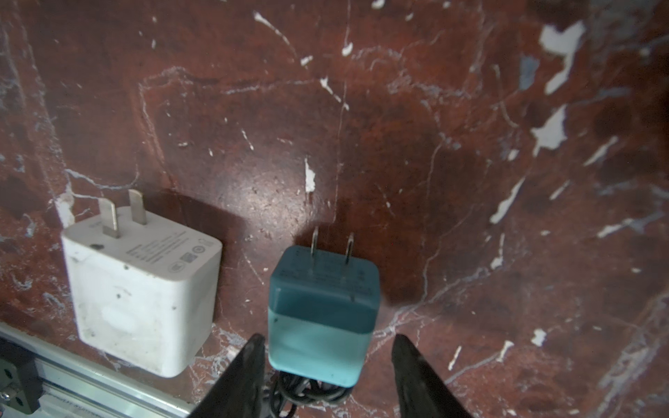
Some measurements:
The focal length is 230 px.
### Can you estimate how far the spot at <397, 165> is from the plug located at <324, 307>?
approx. 56 mm

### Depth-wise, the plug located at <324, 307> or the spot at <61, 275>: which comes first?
the plug located at <324, 307>

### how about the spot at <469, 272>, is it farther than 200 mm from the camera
no

